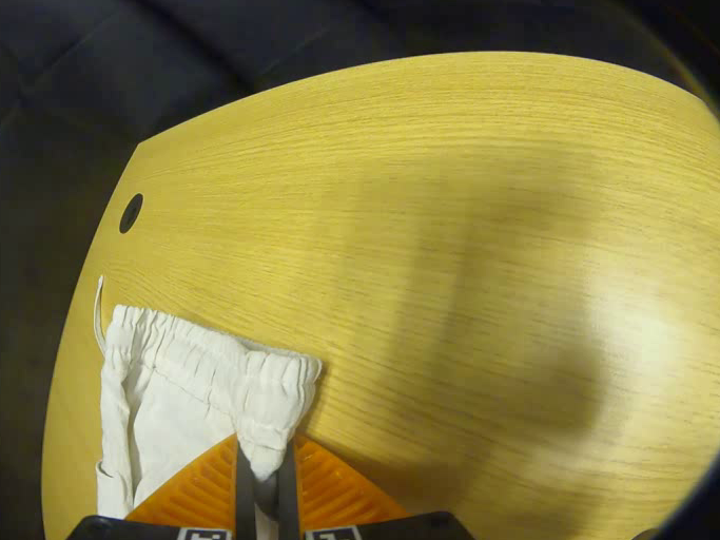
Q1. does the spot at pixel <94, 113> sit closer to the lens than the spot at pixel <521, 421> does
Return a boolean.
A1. false

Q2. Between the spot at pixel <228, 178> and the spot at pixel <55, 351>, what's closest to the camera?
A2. the spot at pixel <228, 178>

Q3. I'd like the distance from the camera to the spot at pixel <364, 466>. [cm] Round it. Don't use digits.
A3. twelve centimetres

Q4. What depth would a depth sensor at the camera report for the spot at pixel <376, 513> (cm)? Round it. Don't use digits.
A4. seven centimetres

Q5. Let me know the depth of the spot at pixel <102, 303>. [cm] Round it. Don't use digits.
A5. twenty-nine centimetres

